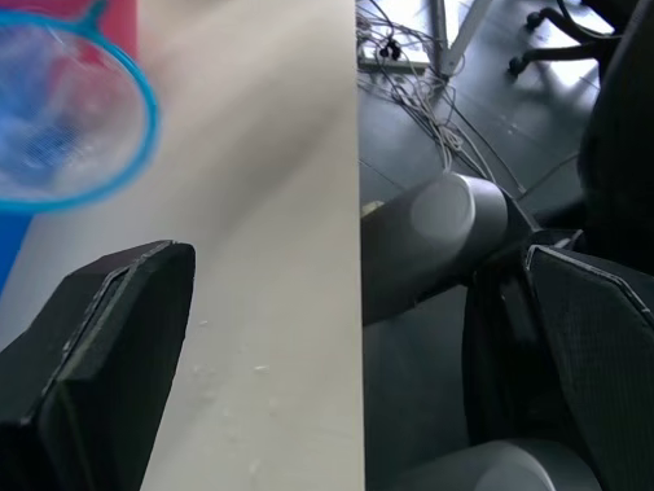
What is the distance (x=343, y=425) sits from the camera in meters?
0.259

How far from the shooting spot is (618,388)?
0.071 meters

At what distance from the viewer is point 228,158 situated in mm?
328

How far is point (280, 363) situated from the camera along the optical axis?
0.267 meters

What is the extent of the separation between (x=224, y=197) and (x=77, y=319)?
25.1 cm

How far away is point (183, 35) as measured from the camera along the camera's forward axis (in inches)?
14.99

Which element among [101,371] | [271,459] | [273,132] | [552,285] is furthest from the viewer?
[273,132]

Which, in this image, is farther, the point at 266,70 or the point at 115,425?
the point at 266,70

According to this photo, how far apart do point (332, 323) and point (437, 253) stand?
7.90 inches

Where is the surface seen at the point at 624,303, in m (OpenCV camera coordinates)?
(0.041, 0.008, 0.069)

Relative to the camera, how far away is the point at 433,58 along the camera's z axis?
4.786 feet

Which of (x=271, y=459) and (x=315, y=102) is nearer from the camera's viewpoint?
(x=271, y=459)

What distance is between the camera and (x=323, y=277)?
0.300 meters

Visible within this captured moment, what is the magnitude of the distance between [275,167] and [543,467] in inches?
10.42

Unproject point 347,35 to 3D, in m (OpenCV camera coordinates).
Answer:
(0.017, -0.178, 0.426)

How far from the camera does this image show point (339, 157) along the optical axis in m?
0.352

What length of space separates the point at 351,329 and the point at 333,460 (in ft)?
0.229

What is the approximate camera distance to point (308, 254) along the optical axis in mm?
306

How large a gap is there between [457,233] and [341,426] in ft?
0.759

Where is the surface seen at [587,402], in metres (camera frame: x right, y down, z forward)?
(0.041, 0.025, 0.079)

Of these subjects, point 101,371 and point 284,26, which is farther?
point 284,26

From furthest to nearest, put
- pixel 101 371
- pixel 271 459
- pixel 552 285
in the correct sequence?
pixel 271 459
pixel 552 285
pixel 101 371
